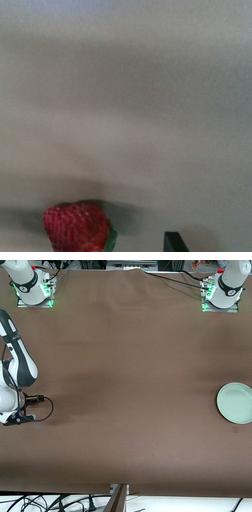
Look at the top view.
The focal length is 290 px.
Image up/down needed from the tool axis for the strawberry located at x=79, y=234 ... up
